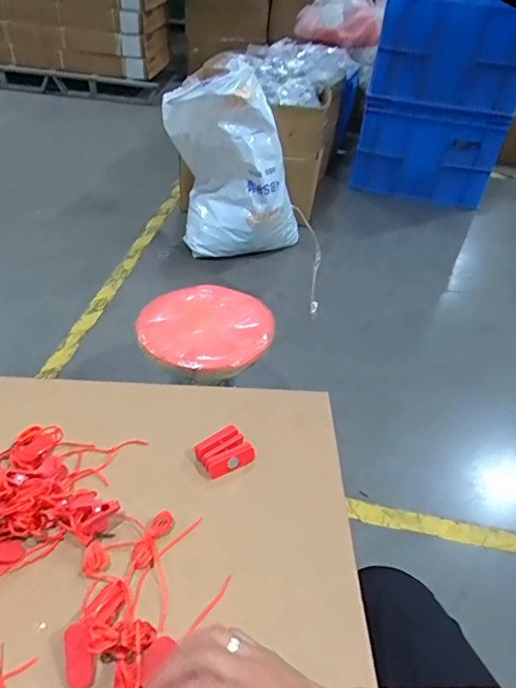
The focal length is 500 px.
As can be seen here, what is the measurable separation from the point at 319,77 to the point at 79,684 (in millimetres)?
2228

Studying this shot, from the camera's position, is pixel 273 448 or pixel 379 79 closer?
pixel 273 448

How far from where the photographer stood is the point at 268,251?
1.772m

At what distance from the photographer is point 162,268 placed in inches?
66.90

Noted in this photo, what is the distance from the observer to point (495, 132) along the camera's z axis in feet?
6.586

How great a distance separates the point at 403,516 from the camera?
1.052 metres

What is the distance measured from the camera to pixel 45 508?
0.505 metres

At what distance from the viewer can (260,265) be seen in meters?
1.761

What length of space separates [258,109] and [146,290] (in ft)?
2.143

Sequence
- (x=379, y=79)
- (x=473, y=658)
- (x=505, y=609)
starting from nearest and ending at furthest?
(x=473, y=658)
(x=505, y=609)
(x=379, y=79)

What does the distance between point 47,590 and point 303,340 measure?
47.50 inches

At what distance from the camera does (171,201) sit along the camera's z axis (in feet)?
6.759

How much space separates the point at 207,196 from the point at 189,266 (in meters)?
0.278

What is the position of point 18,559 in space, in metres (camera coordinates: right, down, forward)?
(-0.233, 0.209, 0.489)

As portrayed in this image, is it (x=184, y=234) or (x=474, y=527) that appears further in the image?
(x=184, y=234)

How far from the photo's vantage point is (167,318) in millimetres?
1039

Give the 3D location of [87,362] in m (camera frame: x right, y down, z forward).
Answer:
(-0.486, 0.052, 1.429)

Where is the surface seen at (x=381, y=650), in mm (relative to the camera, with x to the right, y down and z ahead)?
(118, 293, 480)

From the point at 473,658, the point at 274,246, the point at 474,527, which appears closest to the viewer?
the point at 473,658

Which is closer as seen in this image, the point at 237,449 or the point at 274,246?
the point at 237,449

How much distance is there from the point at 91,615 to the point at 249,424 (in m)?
0.268

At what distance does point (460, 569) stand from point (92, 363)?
1051 millimetres

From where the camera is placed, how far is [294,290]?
64.67 inches
